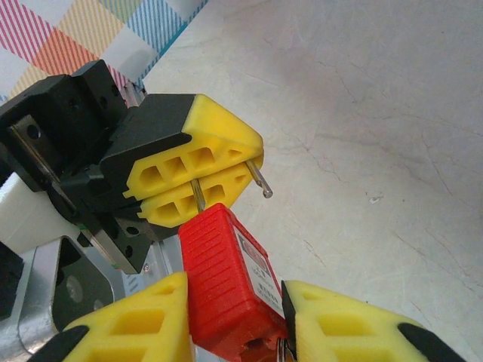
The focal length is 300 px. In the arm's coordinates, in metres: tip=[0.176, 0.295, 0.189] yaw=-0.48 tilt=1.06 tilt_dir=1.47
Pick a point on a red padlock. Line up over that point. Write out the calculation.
Red padlock: at (237, 322)
Spot straight below the gripper: (242, 293)
Gap right in the picture ~ 0.008 m
Gap up in the picture ~ -0.009 m
Picture right, in the arm's axes = (cos(yaw), sin(yaw)) = (cos(-0.48), sin(-0.48)) = (0.887, -0.462)
Picture up, in the arm's axes = (-sin(yaw), cos(yaw)) = (0.462, 0.887)
Move = gap right * picture right + gap up * picture up = 0.008 * (0.887, -0.462) + (-0.009) * (0.462, 0.887) = (0.003, -0.012) m
Target = tip + move = (0.176, 0.295) + (0.003, -0.012) = (0.179, 0.283) m
Length of the move = sqrt(0.003**2 + (-0.012)**2) = 0.012 m
Lined up before the move (within 0.02 m)? 0.012 < 0.02, so yes
